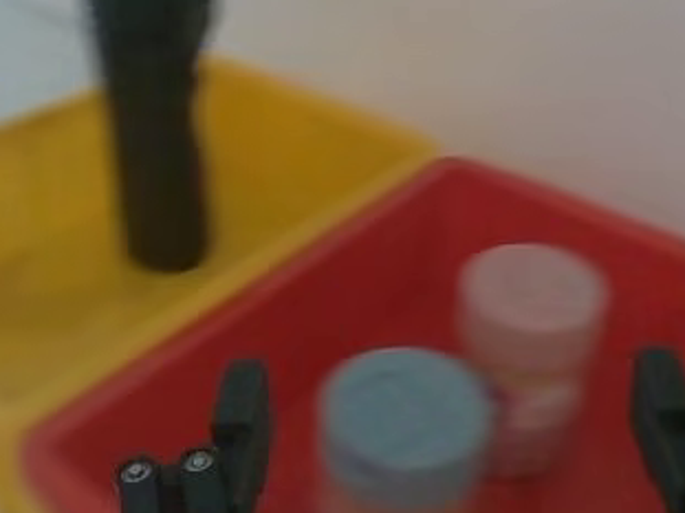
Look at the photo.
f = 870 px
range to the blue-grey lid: 257 mm
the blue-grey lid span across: 49 mm
